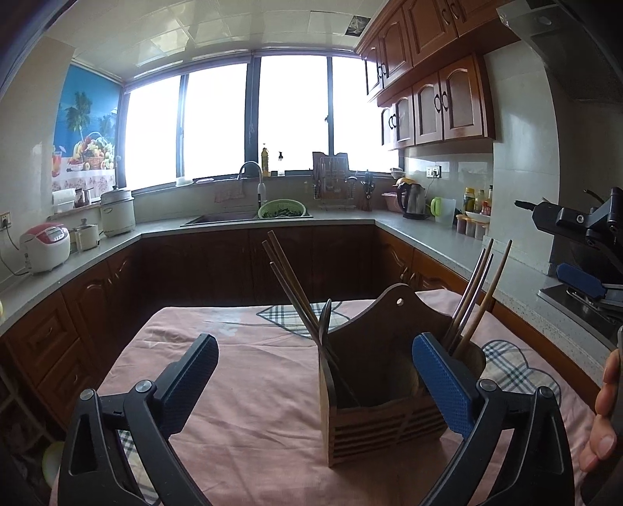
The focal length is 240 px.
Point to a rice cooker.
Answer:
(46,246)

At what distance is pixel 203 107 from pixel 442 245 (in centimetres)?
211.2

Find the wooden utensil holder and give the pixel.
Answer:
(373, 420)

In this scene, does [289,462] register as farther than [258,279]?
No

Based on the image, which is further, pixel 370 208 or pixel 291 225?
pixel 370 208

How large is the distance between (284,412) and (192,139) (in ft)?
7.182

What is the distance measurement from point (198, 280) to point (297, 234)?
2.208 ft

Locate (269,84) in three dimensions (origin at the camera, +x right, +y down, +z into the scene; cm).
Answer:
(-38.3, -154.3, 160.5)

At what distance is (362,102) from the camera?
5.740ft

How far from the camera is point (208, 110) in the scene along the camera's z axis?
1.641 m

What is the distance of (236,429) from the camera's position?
0.230 meters

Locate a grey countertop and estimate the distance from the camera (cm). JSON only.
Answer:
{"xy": [428, 233], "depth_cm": 108.7}

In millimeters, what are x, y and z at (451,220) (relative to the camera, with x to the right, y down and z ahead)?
(834, -275, 1283)

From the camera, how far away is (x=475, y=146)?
0.982 metres

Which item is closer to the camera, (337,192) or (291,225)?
(291,225)

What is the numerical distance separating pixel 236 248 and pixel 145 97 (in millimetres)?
1890

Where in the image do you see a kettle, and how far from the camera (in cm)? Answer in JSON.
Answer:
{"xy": [413, 200], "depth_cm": 153.0}

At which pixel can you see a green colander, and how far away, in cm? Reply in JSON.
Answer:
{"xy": [281, 208], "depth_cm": 161.5}

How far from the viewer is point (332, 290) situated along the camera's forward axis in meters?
1.495

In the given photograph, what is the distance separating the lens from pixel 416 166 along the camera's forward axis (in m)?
1.703

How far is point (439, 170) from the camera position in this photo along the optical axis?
1.454 m

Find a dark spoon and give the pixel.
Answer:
[324, 319]

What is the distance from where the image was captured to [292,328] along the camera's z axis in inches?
17.34
